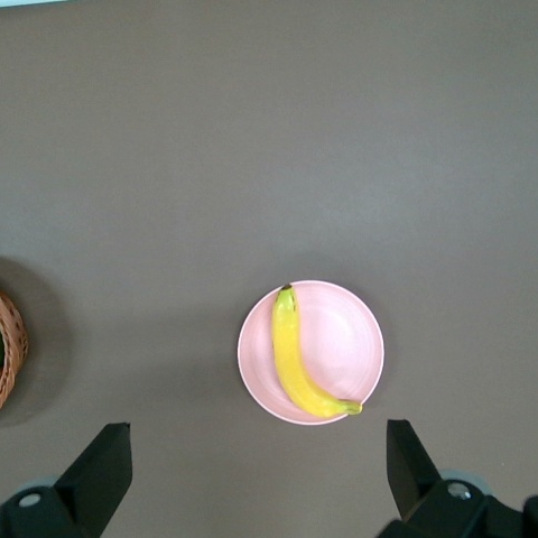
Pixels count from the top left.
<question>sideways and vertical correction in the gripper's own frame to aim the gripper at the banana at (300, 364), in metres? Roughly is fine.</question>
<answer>right by 0.03; down by 0.11</answer>
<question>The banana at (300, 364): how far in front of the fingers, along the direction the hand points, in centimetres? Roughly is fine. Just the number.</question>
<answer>40</answer>
